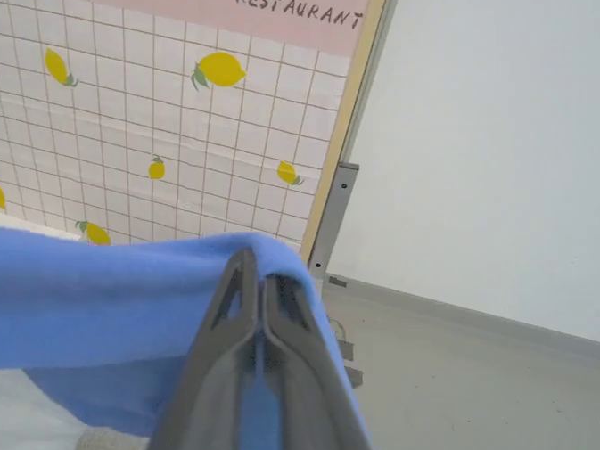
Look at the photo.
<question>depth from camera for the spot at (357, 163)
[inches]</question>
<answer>~36.2 inches.</answer>
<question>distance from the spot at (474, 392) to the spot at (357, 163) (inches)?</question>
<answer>~22.1 inches.</answer>
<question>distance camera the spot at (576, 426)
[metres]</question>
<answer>~0.994 metres.</answer>
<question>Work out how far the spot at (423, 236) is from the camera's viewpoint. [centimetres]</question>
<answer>~100.4 centimetres.</answer>
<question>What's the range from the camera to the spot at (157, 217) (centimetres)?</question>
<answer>~83.9 centimetres.</answer>
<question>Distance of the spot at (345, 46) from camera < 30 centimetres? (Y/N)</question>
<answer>N.</answer>
